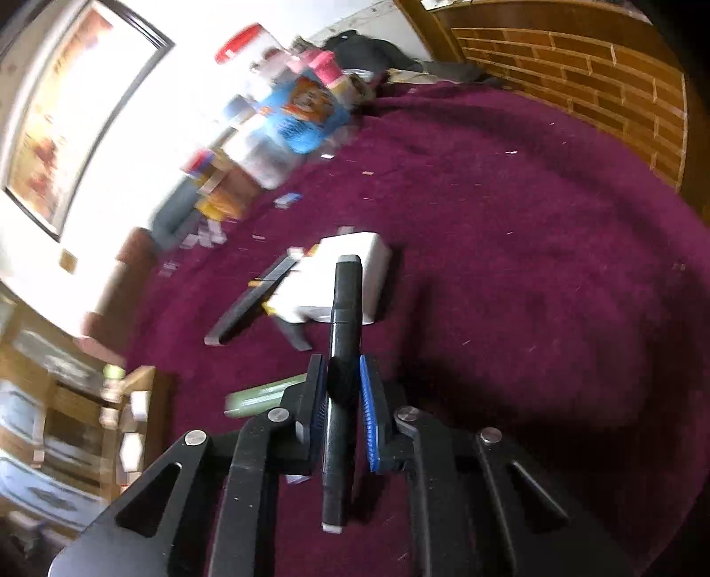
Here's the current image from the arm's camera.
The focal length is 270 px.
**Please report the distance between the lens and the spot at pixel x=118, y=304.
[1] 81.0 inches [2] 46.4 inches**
[2]

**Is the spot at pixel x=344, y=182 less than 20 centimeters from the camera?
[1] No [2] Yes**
[1]

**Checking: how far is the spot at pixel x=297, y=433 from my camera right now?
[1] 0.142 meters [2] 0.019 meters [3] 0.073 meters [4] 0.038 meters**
[3]

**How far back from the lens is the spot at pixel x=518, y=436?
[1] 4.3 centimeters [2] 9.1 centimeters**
[2]

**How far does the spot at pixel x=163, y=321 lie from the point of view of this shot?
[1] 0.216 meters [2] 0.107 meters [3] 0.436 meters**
[3]

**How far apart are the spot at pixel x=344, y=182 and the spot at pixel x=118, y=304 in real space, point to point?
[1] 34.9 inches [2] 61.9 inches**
[2]

